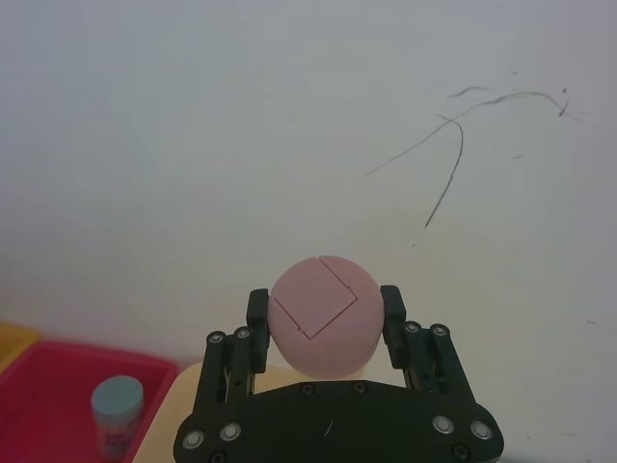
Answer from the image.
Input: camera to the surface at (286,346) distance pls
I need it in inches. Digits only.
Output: 6.3
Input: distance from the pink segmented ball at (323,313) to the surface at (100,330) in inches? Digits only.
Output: 16.7
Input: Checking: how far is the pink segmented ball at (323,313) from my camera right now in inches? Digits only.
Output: 6.3
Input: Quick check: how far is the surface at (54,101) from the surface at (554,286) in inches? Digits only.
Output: 21.6
